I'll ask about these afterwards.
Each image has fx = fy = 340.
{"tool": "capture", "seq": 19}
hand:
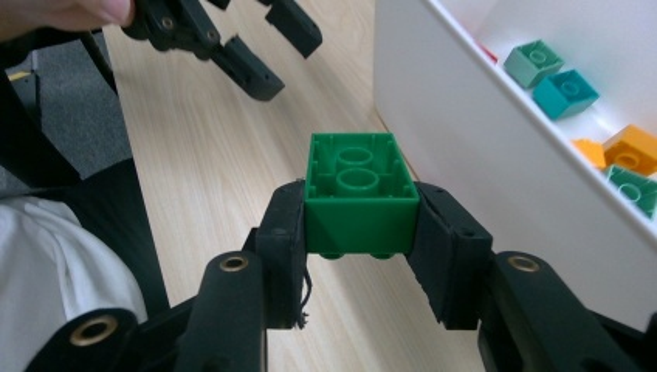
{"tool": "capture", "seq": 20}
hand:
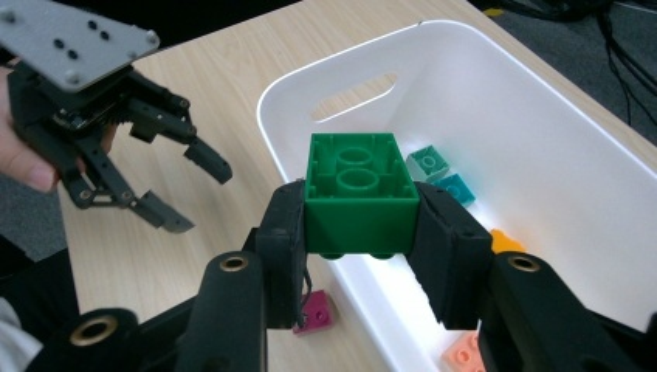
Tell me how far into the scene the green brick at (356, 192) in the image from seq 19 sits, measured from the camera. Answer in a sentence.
The camera depth at the green brick at (356, 192) in the image from seq 19 is 93 millimeters.
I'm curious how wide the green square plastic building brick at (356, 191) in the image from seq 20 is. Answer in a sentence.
The green square plastic building brick at (356, 191) in the image from seq 20 is roughly 30 millimeters across.
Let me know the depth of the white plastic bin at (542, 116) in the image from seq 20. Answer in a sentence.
The range from the camera to the white plastic bin at (542, 116) in the image from seq 20 is 233 millimeters.
